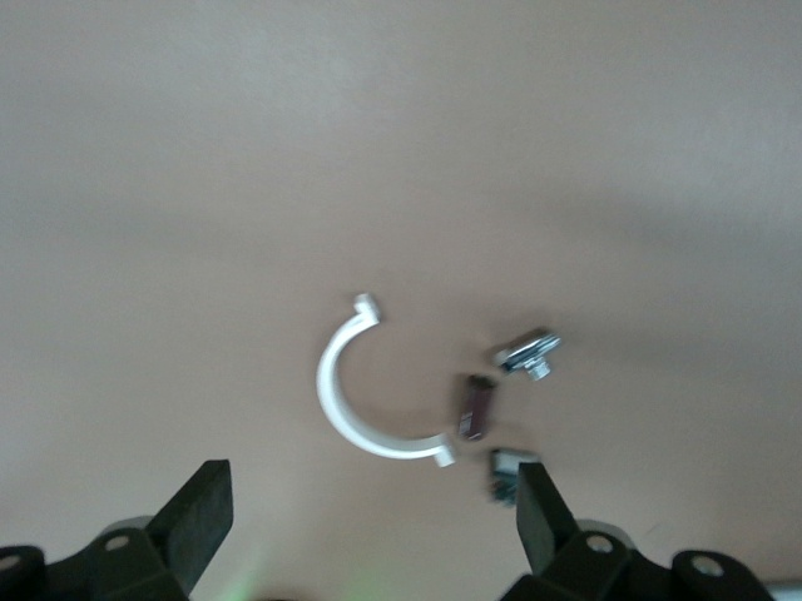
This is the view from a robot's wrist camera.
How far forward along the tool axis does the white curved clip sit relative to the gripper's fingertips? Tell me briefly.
0.340 meters forward.

